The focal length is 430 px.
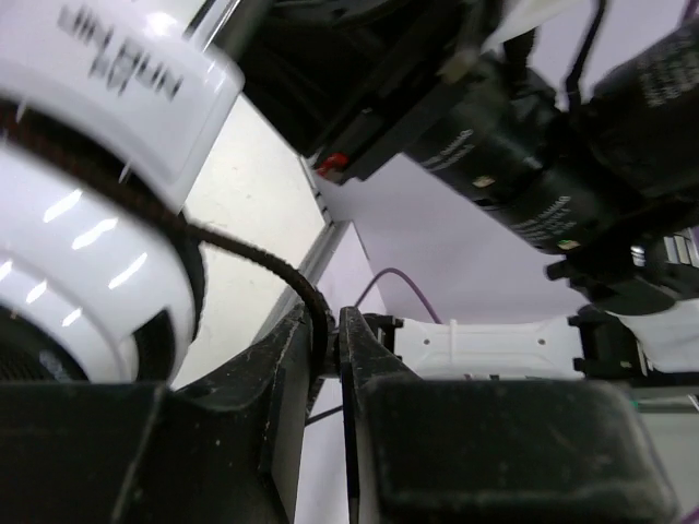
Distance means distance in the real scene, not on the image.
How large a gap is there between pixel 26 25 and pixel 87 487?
9.5 cm

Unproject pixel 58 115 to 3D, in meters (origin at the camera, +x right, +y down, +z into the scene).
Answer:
(-0.058, -0.031, 0.088)

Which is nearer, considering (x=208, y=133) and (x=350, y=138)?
(x=208, y=133)

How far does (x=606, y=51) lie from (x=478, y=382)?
0.592 metres

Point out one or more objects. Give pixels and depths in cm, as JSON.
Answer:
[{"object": "headphones", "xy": [87, 240], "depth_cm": 8.9}]

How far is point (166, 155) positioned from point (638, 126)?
0.165 metres

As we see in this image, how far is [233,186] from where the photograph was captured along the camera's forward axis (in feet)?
1.654

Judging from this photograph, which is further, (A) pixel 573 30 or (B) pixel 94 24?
(A) pixel 573 30

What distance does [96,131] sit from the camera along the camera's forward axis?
8.9 cm

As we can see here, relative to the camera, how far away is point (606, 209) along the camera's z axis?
19.8 centimetres

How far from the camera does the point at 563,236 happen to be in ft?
0.678

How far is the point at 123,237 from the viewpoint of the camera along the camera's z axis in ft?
0.308

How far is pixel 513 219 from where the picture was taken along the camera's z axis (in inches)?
8.09

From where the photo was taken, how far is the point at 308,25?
16.3cm

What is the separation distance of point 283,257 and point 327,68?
1.385 ft

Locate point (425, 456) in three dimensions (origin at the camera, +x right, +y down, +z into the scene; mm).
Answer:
(6, 14, 31)

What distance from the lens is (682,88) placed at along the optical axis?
145mm

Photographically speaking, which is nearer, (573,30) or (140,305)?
(140,305)
